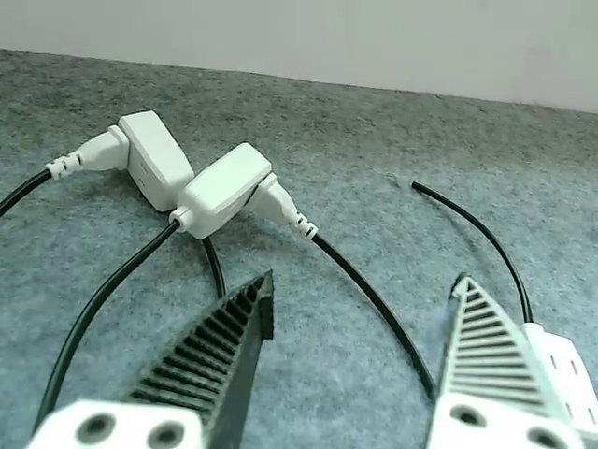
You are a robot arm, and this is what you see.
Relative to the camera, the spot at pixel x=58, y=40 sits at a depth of 29.6 centimeters.
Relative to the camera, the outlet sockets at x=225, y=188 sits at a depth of 19.3 centimeters.
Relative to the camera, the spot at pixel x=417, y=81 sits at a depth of 40.6 centimeters.
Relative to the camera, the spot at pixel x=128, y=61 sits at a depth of 32.0 centimeters.
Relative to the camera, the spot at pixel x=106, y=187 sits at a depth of 22.6 centimeters.
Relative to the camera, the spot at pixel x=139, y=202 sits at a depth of 22.5 centimeters.
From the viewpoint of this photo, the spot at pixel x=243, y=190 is 19.8 centimeters away.
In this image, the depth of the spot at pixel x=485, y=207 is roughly 30.6 centimeters.
